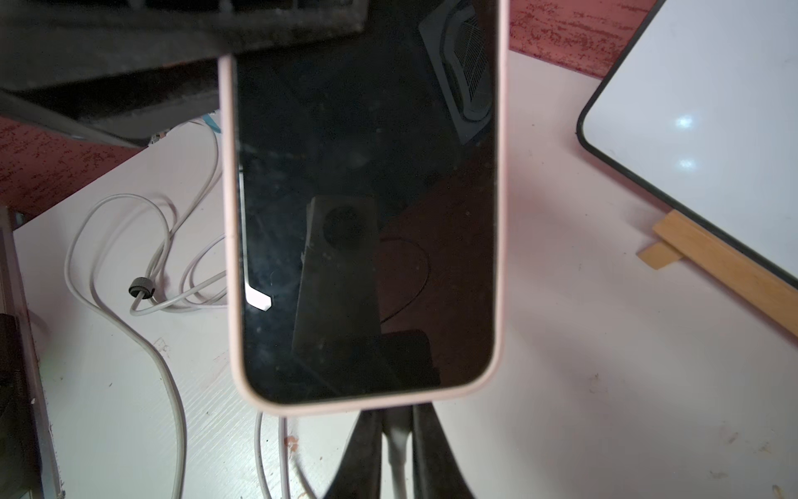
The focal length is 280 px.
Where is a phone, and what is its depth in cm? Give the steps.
Position in the image: (364, 129)
Opposite edges: (225, 211), (504, 201)
Size in pixels = √((504 − 225)² + (211 − 201)²) = 279 px
Actual size ≈ 7.2 cm
Distance = focal length × actual size / size in pixels = 280 × 7.2 / 279 = 7.2 cm
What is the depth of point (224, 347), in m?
0.272
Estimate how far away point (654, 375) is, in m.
0.218
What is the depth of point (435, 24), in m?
0.072
